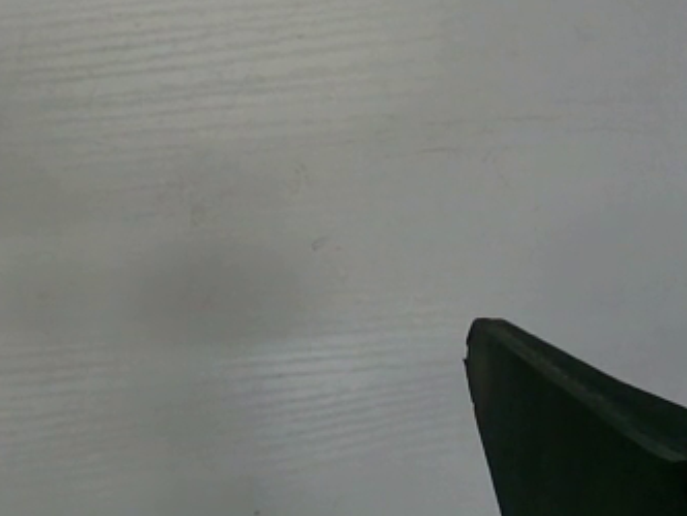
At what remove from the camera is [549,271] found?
26.6 cm

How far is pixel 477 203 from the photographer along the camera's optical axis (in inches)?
10.19

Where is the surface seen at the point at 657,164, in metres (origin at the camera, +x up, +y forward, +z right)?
(0.030, 0.270, 0.098)

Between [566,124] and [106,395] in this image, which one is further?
[566,124]

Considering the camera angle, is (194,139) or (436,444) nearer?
(194,139)

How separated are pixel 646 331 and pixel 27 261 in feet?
0.64

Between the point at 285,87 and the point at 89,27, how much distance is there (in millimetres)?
61

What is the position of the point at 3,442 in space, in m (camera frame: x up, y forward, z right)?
(-0.056, 0.236, -0.102)

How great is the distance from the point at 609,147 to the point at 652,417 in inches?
7.08

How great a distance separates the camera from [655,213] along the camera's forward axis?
27.1cm

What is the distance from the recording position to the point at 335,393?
0.837 feet

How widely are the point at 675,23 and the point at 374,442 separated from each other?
16.2 centimetres

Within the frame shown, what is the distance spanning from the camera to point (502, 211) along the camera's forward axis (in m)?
0.26

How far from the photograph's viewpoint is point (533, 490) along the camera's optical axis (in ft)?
0.41

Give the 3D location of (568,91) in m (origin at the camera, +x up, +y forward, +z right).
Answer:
(0.052, 0.262, 0.069)

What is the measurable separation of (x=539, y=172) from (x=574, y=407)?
0.16 meters

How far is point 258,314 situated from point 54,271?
6.3 centimetres

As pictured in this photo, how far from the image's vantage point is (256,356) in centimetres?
24.9

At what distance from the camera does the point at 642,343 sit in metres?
0.27

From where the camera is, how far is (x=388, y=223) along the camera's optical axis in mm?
254

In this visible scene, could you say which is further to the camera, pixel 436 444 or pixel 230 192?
pixel 436 444
